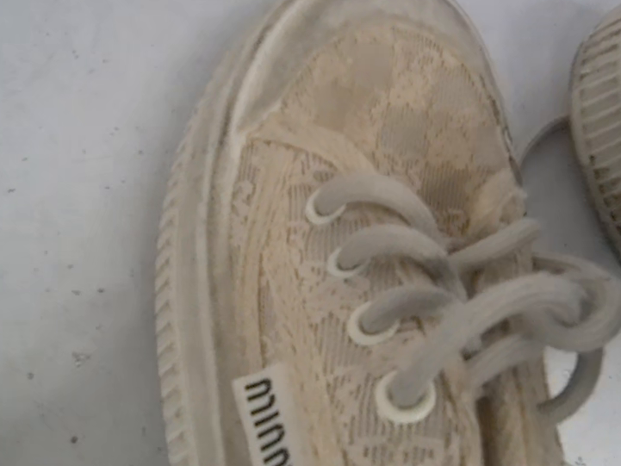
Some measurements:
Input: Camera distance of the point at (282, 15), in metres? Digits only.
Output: 0.151
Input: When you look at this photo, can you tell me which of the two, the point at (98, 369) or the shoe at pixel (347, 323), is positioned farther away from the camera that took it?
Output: point at (98, 369)
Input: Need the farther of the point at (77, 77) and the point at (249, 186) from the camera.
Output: point at (77, 77)
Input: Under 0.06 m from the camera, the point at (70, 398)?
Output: nope
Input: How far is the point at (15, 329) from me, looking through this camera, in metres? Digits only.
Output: 0.143
